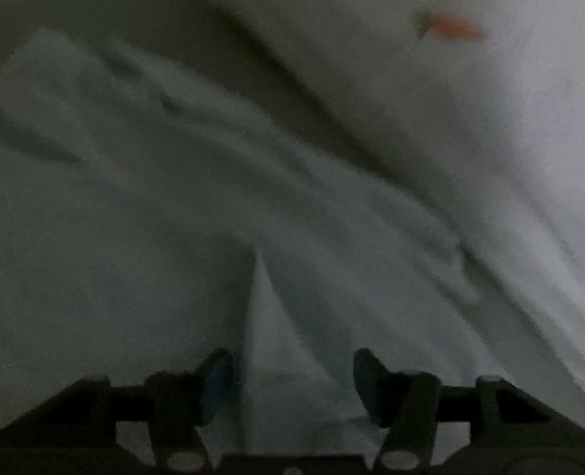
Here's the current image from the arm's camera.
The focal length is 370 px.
Estimate the camera's range to the spot at (511,433). It's roughly 2.3 inches from the lens.
Tell which is farther away: the spot at (184,436) or the spot at (1,402). The farther one is the spot at (1,402).
Please tell me the depth of the spot at (32,420) as seen from the camera. The spot at (32,420) sits about 2.3 inches away.
Quick one: depth of the spot at (164,440)? It's about 2.4 inches away.
what is distance of the spot at (187,437) to the camera Roughly 2.4 inches.
What is the distance between the camera and the spot at (189,471)? Estimated at 2.0 inches.
If you stretched a string from the spot at (1,402) straight to the spot at (184,436), how long would it be? That's roughly 5.0 inches.
